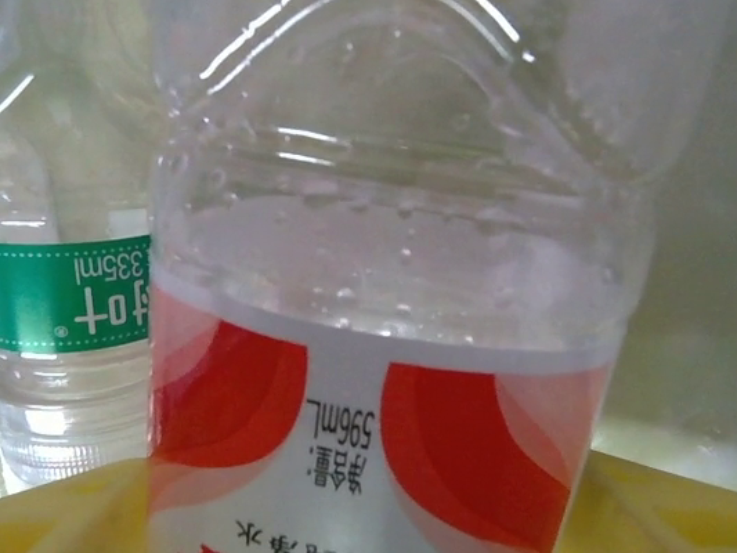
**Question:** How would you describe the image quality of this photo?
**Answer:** The image is somewhat soft and grainy, with dull lighting and a few bright reflections on the plastic.

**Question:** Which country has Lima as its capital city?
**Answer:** Peru

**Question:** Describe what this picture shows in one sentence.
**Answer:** Two clear plastic bottles, one with a red and white label and one with a green label, appear upside down in a close-up view with yellow gripper parts along the bottom edge.

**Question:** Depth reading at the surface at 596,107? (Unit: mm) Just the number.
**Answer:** 97

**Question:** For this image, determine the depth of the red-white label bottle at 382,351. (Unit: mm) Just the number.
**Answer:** 56

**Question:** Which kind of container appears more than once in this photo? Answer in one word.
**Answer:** Bottles

